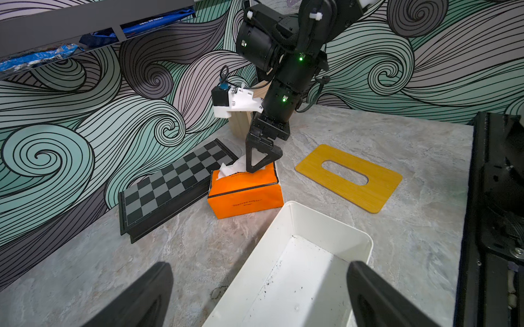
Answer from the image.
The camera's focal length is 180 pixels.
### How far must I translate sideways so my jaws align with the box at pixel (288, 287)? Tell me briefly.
Roughly 48 mm right.

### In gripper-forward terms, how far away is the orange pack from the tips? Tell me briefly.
Looks like 255 mm.

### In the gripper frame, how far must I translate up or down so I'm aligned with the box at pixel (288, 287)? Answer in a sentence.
Moving 212 mm down aligns it.

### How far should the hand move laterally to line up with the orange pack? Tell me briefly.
About 33 mm left.

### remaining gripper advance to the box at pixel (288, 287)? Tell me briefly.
121 mm.

